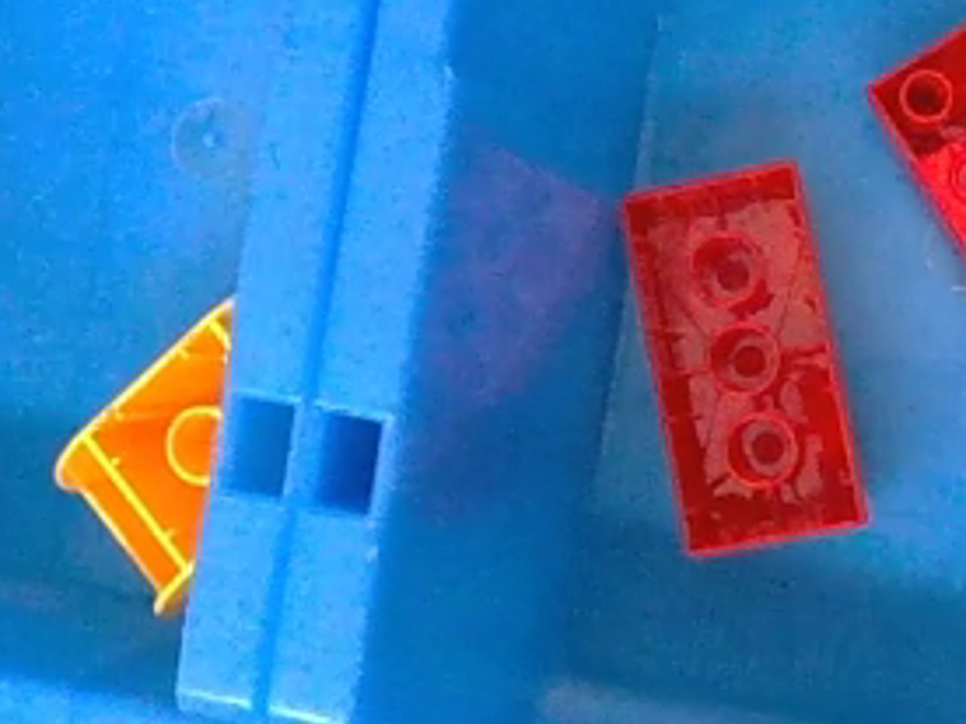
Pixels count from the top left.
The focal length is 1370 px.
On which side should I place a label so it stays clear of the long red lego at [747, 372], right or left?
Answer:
left
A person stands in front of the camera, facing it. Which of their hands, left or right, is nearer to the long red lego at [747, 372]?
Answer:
left
